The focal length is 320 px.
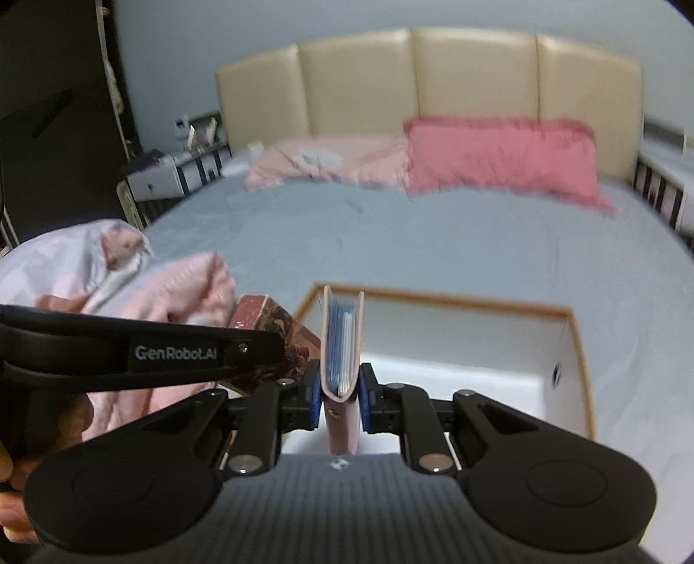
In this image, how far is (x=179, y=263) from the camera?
0.42 metres

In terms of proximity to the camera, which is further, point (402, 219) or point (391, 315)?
point (402, 219)

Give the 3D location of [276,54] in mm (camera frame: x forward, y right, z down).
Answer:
(1071, -259, -996)

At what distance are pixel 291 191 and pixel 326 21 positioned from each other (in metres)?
0.79

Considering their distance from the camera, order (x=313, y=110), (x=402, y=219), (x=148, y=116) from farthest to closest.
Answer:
(x=148, y=116), (x=313, y=110), (x=402, y=219)

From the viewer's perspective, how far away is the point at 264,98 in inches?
47.64

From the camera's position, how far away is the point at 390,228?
703mm

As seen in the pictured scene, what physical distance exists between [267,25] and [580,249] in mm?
1460

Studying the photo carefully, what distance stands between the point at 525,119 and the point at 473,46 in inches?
12.68

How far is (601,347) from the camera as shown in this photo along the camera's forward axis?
348 millimetres

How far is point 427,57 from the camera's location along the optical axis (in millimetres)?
901

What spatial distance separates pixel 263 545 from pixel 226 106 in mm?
1632

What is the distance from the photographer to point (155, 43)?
1.23 metres

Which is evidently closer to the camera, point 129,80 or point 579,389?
point 579,389

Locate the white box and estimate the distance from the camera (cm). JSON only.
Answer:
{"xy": [477, 321], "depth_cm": 31.1}

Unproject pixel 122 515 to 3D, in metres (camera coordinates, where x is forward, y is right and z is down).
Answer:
(0.035, -0.036, 0.037)

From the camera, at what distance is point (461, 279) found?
0.53m

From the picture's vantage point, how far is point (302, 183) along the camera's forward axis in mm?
1044

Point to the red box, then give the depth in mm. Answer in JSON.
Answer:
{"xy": [269, 316], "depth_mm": 144}
